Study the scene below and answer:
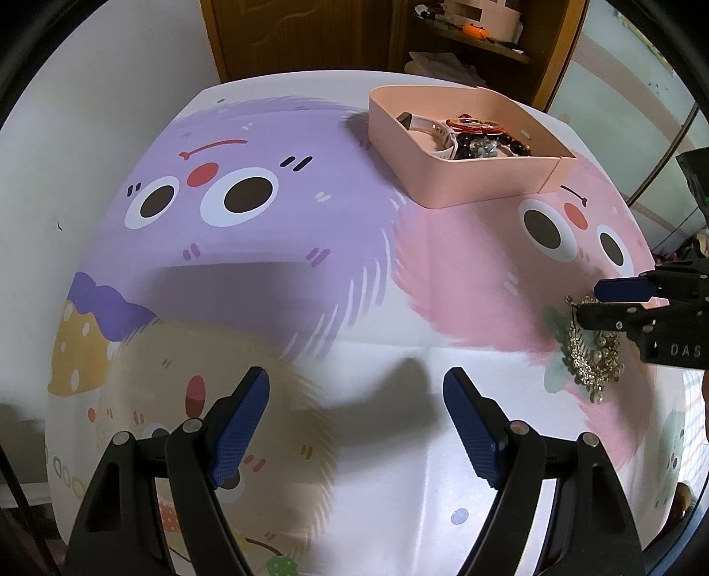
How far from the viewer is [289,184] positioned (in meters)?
0.20

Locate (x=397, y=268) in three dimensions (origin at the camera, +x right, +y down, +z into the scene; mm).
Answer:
(27, -19, 164)

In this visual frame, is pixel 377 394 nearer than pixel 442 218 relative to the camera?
Yes

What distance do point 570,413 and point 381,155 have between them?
0.24 metres

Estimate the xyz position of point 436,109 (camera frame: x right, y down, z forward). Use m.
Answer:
(0.090, -0.204, 0.230)

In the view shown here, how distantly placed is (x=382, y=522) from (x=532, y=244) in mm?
214

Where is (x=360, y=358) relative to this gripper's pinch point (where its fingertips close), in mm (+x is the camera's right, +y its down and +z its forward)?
(4, -4, 11)

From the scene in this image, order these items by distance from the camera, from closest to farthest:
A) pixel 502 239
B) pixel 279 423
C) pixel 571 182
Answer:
pixel 279 423 → pixel 502 239 → pixel 571 182

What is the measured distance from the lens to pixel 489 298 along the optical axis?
0.517 feet

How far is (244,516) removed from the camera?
102 mm

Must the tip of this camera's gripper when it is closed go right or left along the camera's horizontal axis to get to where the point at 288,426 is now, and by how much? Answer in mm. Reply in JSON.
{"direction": "left", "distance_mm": 32}

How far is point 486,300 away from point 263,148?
0.23 meters

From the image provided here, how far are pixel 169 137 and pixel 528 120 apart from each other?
1.396 ft

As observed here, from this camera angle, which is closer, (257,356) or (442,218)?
(257,356)

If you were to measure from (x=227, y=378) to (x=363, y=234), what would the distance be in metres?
0.12

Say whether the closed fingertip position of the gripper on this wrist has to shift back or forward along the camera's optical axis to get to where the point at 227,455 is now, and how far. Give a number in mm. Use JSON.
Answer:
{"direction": "back", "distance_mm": 61}

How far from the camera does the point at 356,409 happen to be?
13.0cm

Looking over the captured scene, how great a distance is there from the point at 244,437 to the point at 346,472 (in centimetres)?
6.1

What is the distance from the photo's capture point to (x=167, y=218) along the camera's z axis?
0.18m

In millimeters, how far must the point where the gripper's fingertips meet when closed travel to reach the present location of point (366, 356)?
15

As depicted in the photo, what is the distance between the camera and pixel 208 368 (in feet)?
0.45

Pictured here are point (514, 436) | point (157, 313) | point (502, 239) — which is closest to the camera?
point (514, 436)

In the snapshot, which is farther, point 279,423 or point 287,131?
point 287,131

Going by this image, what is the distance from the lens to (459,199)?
0.18 m

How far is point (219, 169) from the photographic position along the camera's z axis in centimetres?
20.6

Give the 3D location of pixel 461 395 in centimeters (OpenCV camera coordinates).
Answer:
(4.2, 3.6, 9.5)

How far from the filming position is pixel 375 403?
132 mm
